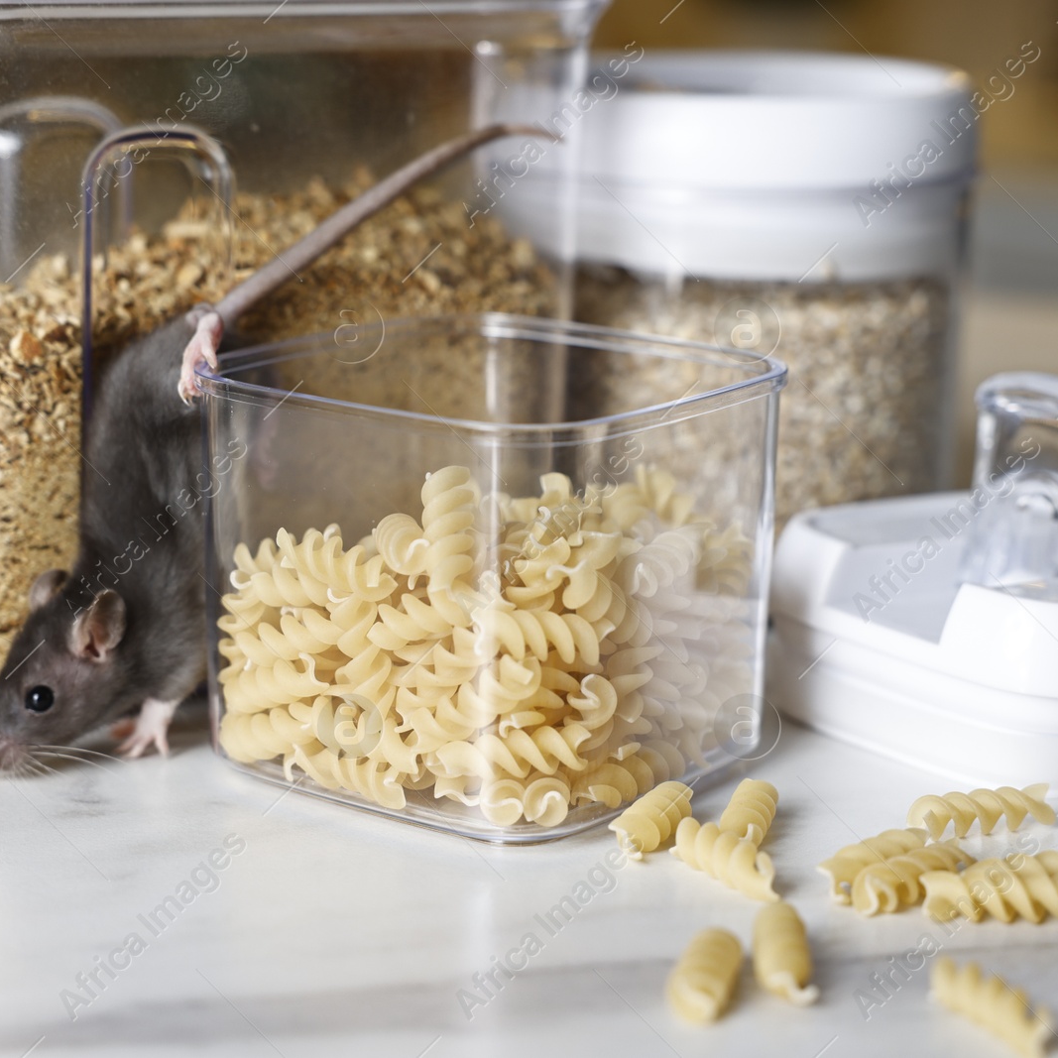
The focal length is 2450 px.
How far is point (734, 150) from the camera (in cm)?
62.6
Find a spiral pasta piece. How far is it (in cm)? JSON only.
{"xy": [1016, 887], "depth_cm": 48.1}
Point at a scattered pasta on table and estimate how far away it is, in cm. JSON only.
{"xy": [982, 809], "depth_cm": 51.3}
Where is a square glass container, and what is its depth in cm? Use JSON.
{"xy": [490, 566], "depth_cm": 49.2}
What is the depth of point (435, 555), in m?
0.493
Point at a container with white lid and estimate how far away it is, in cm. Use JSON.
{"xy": [787, 240], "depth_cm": 62.9}
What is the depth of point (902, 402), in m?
0.650
